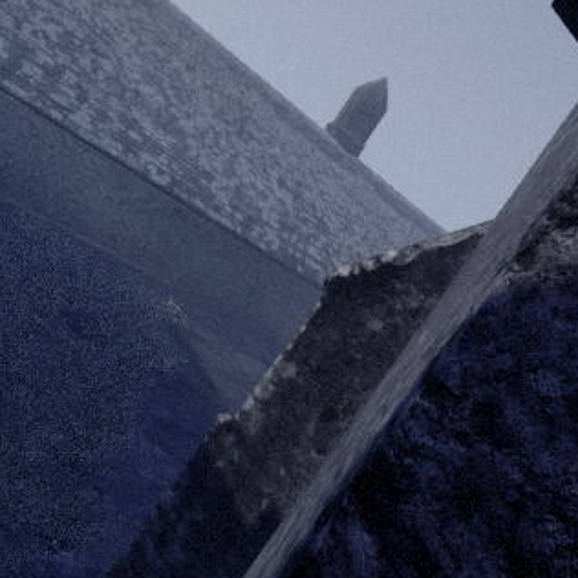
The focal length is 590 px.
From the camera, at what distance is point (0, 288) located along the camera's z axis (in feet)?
33.1

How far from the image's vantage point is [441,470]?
5.85 feet

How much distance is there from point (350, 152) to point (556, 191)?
1132 inches

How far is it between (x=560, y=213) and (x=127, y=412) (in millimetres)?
8938

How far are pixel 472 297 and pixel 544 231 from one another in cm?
60

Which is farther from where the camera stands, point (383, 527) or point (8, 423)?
point (8, 423)

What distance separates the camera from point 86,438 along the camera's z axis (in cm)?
785

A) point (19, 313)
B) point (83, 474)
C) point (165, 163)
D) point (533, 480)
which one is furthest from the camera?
point (165, 163)

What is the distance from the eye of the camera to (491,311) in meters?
1.91

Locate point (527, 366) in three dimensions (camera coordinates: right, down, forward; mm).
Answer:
(704, 229, 1723)

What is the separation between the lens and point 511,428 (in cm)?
167

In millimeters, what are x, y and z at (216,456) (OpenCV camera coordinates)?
(-713, 1651, 5776)

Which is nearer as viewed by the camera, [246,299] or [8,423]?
[8,423]

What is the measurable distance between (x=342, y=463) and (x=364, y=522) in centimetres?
117

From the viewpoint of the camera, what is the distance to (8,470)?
6.42 m

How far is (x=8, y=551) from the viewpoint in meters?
5.38

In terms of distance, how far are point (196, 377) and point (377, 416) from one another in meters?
11.4

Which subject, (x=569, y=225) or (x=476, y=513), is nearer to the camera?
(x=476, y=513)

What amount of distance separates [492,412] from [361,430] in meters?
1.72

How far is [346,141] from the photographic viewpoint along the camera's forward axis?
29.7 m

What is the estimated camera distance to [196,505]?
572cm

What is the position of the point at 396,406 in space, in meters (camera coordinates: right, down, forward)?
(0.45, 0.49, 2.45)

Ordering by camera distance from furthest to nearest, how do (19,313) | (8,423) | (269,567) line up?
(19,313) → (8,423) → (269,567)
